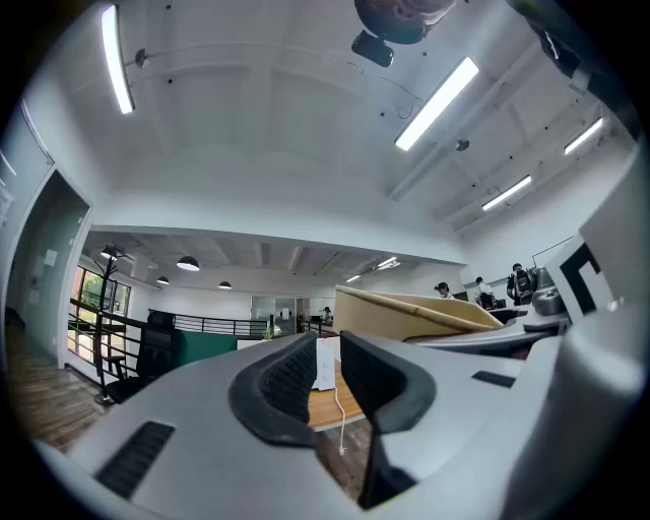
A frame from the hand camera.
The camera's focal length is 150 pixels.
What's the camera's distance to the spot seen at column 327, row 364, in m?
0.78 metres
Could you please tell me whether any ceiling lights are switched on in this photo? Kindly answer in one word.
Yes
Tell me which of point column 316, row 264 and point column 421, row 196 sits nearer to the lens.
point column 421, row 196
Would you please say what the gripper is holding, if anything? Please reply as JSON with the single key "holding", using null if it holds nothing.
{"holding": null}
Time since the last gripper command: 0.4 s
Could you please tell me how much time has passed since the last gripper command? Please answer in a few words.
0.4 seconds
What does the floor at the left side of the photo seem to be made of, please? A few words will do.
Wood or wood-look planks
